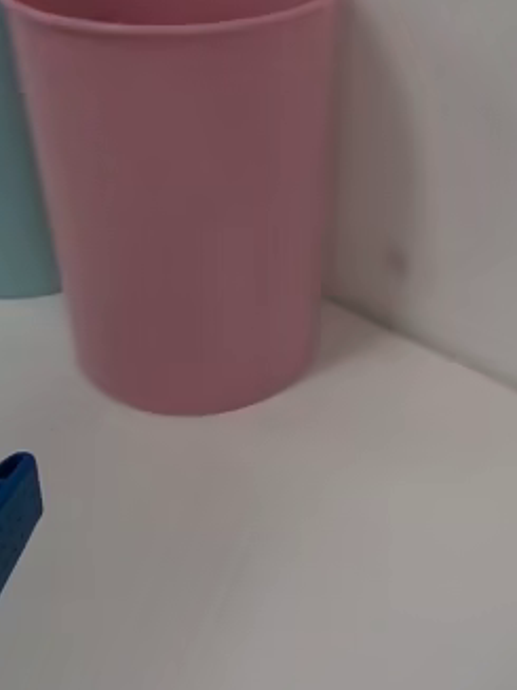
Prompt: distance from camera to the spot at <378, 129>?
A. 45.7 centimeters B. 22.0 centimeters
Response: A

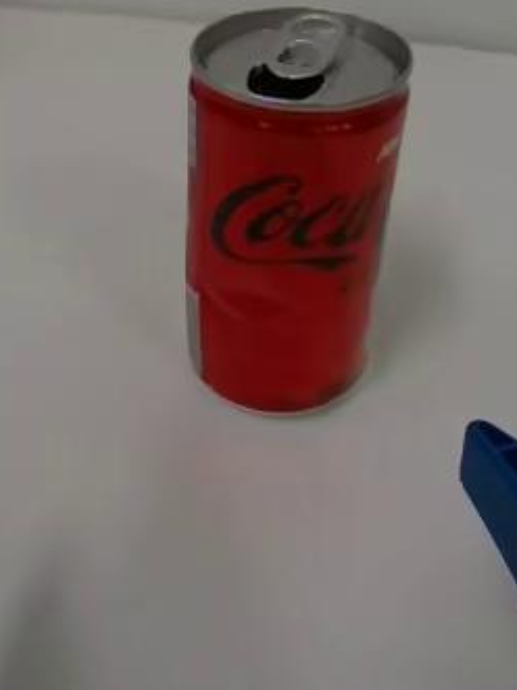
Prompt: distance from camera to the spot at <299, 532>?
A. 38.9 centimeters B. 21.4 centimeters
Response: B

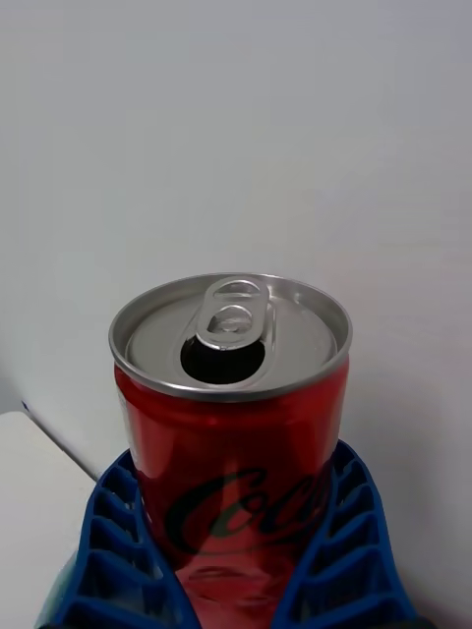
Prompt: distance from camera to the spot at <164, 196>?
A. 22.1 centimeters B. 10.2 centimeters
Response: A

